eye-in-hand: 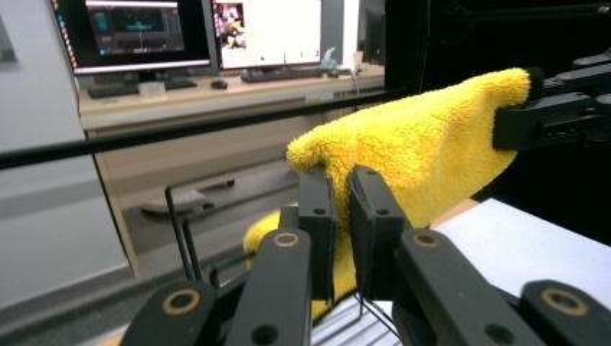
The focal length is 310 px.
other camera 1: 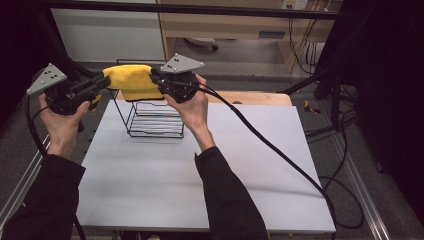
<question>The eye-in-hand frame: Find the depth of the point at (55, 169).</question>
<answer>around 1.073 metres</answer>
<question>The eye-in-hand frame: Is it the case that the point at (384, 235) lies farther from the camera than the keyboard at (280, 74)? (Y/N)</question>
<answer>N</answer>
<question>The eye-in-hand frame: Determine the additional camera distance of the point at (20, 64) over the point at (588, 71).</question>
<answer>around 0.765 metres</answer>
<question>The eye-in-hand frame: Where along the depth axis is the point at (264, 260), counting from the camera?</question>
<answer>around 0.060 metres</answer>
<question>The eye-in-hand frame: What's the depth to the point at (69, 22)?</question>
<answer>around 1.279 metres</answer>
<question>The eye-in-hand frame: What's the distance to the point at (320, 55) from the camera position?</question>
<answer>around 1.854 metres</answer>
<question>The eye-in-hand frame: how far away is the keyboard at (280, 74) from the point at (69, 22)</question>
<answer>around 0.923 metres</answer>
